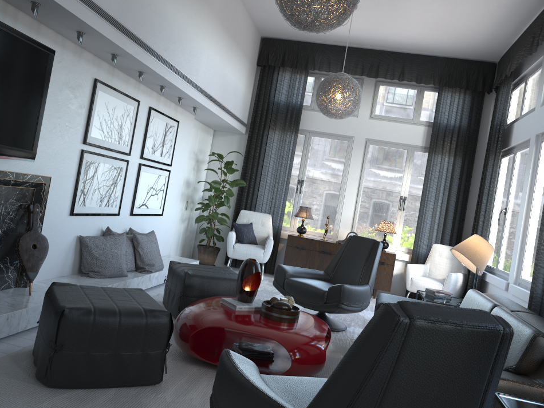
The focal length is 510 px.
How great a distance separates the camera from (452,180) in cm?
667

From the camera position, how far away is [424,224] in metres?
6.72

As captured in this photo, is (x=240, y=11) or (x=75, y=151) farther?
(x=240, y=11)

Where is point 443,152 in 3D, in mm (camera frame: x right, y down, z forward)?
(2264, -681, 6689)

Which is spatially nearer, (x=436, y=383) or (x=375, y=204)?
(x=436, y=383)

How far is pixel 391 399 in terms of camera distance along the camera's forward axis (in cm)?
129

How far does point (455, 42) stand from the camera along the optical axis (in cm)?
617

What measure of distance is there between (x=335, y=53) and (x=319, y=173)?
1677mm

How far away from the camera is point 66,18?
3003mm

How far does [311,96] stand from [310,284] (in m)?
3.58

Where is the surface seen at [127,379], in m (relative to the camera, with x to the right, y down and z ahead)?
(-0.69, 0.84, 2.48)

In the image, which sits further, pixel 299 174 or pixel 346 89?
pixel 299 174

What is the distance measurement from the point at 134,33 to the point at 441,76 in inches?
177

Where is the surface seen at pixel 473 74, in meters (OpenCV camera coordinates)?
(2.65, -1.71, 6.63)

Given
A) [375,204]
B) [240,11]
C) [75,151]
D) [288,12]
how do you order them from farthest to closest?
1. [375,204]
2. [240,11]
3. [75,151]
4. [288,12]

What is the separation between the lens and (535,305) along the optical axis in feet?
12.9

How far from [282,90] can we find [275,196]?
1511mm

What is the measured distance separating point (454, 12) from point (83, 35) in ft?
12.7

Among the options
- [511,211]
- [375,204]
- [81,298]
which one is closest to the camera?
[81,298]

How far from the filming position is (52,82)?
11.3 ft

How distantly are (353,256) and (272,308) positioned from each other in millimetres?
1887

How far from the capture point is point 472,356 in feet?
4.27

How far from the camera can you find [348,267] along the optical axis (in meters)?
4.78
